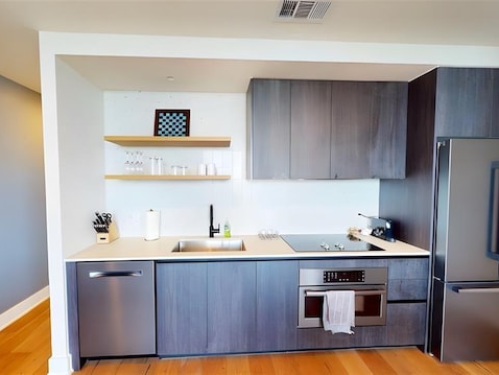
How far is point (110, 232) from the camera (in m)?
2.343
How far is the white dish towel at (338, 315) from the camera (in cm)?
195.2
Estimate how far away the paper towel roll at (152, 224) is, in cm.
248.0
